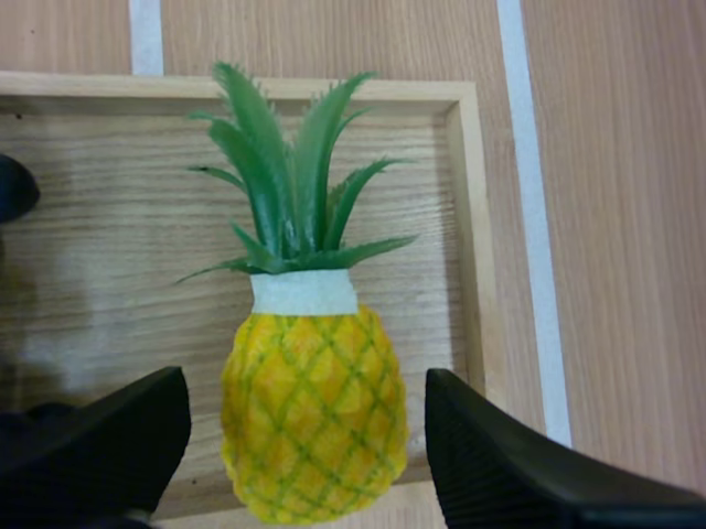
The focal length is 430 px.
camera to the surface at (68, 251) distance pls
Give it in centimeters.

Approximately 15.6 cm.

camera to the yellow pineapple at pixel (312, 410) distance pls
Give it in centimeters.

Approximately 11.1 cm.

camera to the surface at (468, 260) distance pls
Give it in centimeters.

Approximately 17.1 cm.

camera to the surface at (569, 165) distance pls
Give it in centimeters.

Approximately 20.3 cm.

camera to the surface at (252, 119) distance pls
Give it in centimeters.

Approximately 11.3 cm.

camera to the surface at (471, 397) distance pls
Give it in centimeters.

Approximately 9.4 cm.

